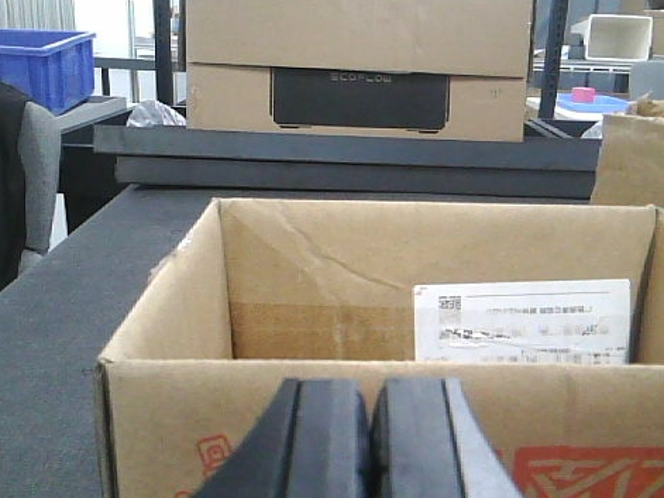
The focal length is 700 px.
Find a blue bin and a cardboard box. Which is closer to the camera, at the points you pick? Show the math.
Blue bin: at (50, 65), depth ≈ 145.5 cm
Cardboard box: at (296, 48), depth ≈ 98.9 cm
Compare the depths: 98.9 < 145.5
Closer to the camera: cardboard box
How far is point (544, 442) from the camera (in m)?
0.21
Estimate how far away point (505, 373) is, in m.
0.20
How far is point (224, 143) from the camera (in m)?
0.91
